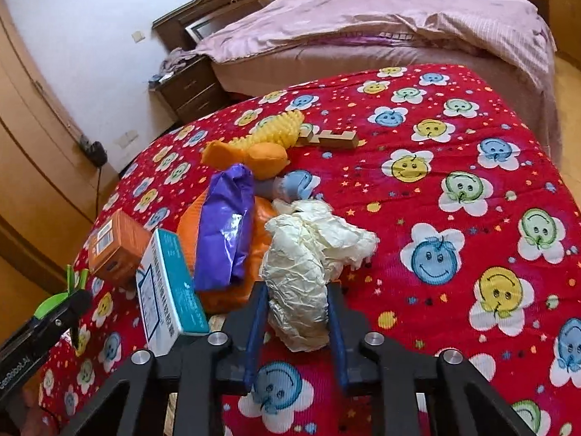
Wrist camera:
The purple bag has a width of 32 mm.
